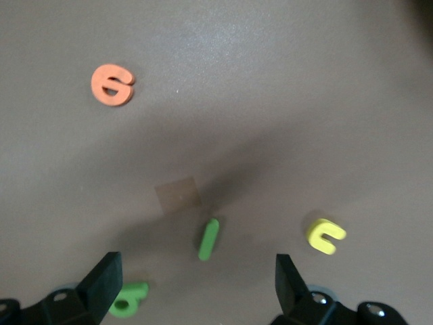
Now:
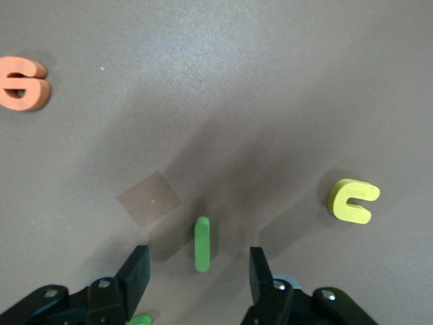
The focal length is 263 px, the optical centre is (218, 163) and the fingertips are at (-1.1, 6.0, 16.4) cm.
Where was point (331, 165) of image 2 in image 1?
[317, 206]
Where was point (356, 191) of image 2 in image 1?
[329, 230]
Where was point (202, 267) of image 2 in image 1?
[204, 257]
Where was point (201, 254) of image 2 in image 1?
[205, 247]
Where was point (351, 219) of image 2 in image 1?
[320, 248]
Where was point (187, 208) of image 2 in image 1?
[204, 209]
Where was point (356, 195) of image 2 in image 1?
[328, 232]
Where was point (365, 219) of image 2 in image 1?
[330, 251]
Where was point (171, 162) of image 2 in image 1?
[204, 172]
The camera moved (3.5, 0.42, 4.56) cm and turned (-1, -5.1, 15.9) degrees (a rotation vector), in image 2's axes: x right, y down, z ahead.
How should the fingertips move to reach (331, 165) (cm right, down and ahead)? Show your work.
Same point in image 1: (317, 206)
Lens distortion: small
Corrected for the turn = (317, 206) rotated by (1, 5.1, -15.9) degrees = (352, 170)
Shift in x = 352 − 331 = 21 px
Pixels from centre = 352 − 218 = 134 px
Depth = (focal length × move right − pixels from centre × move ahead) ÷ shift = (263 × 3.5 − 134 × 4.56) ÷ 21 = (920.5 − 611.04) ÷ 21 = 309.46 ÷ 21 = 14.7 cm
Right of the camera = (x − centre x) × depth ÷ focal length = (331 − 218) × 14.7 ÷ 263 = 6.3 cm
Down from the camera = (y − centre y) × depth ÷ focal length = (165 − 163) × 14.7 ÷ 263 = 0.1 cm
Offset = (right, down, depth) − fingertips = (6.3, 0.1, 14.7) − (-1.1, 6.0, 16.4) = (7.4, -5.9, -1.7) cm
Is that point where the fingertips would close? no
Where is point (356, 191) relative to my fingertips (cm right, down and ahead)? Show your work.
Same point in image 1: (329, 230)
Lens distortion: small
Corrected for the turn = (329, 230) rotated by (1, 5.1, -15.9) degrees = (371, 191)
Shift in x = 371 − 356 = 15 px
Pixels from centre = 371 − 218 = 153 px
Depth = (focal length × move right − pixels from centre × move ahead) ÷ shift = (263 × 3.5 − 153 × 4.56) ÷ 15 = (920.5 − 697.68) ÷ 15 = 222.82 ÷ 15 = 14.9 cm
Right of the camera = (x − centre x) × depth ÷ focal length = (356 − 218) × 14.9 ÷ 263 = 7.8 cm
Down from the camera = (y − centre y) × depth ÷ focal length = (191 − 163) × 14.9 ÷ 263 = 1.6 cm
Offset = (right, down, depth) − fingertips = (7.8, 1.6, 14.9) − (-1.1, 6.0, 16.4) = (8.9, -4.4, -1.5) cm
Is that point where the fingertips would close? no
